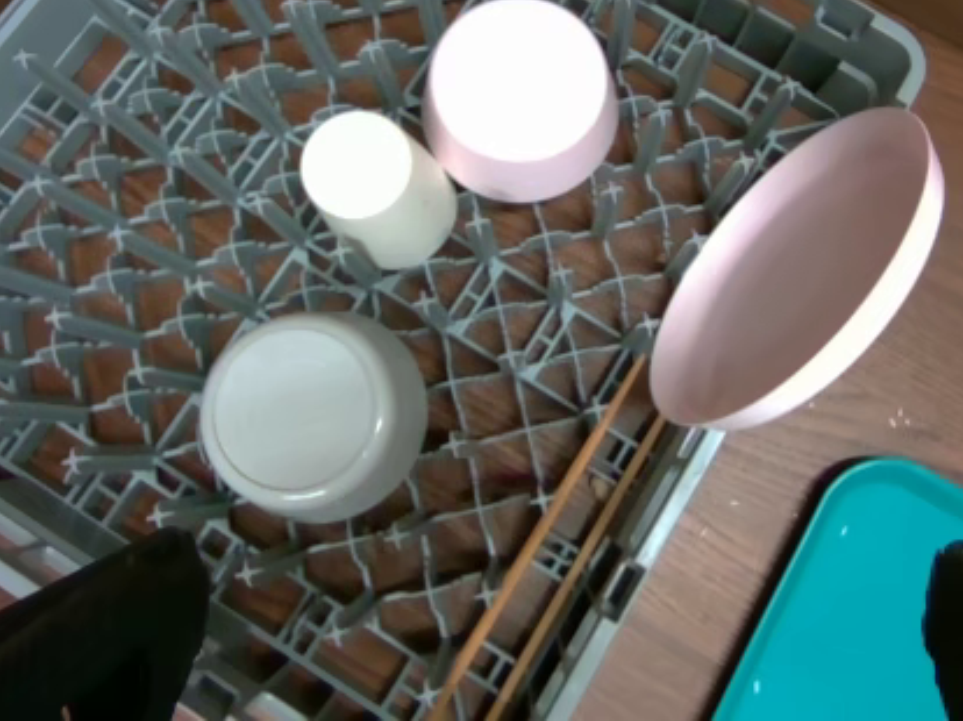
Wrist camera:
Does the white cup at (312, 396) fit in 6 cm of space side to side? Return JSON. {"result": false}
Please report the distance between the lens and the white cup at (312, 396). Use centimeters. Return JSON. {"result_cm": 37.7}
What is the distance between the camera and the pale-pink dish at (803, 275)? Use centimeters. Return JSON. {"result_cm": 38.8}
